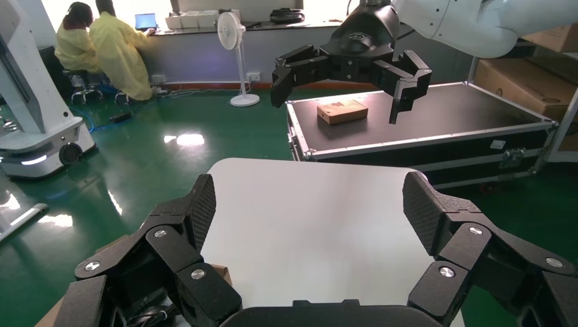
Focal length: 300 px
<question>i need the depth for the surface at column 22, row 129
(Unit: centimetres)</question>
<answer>235.5 cm</answer>
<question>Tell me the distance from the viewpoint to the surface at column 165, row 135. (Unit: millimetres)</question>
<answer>2872 mm</answer>
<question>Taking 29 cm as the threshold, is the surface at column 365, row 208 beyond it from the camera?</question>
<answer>yes</answer>
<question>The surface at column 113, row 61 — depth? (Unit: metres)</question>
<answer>3.193 m</answer>
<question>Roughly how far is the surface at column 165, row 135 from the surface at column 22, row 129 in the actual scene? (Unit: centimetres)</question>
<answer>107.0 cm</answer>
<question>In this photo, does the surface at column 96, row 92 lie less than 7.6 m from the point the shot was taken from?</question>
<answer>yes</answer>
